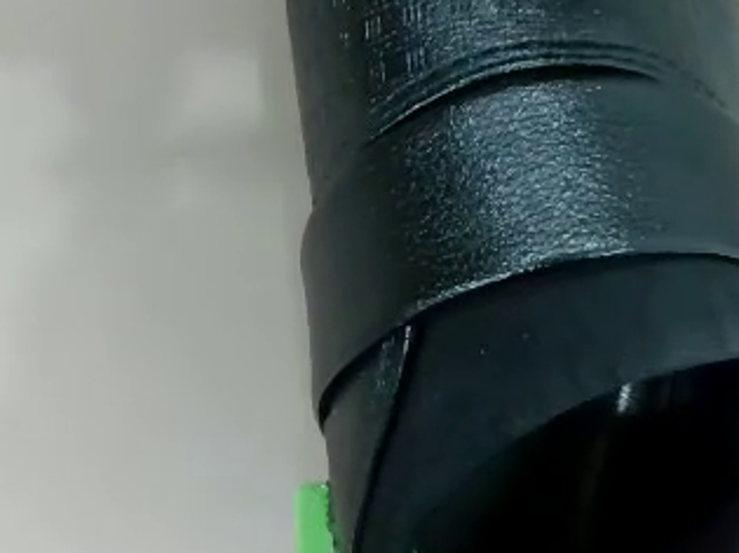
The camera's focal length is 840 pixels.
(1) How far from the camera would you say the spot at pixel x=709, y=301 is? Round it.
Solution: Roughly 0.09 meters
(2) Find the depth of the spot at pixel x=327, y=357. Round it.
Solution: Roughly 0.11 meters
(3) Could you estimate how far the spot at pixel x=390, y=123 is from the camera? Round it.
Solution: Roughly 0.10 meters
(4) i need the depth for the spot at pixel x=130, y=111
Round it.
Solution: Roughly 0.16 meters
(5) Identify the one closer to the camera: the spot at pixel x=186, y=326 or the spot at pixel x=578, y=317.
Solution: The spot at pixel x=578, y=317
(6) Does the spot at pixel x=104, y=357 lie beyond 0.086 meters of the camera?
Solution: Yes
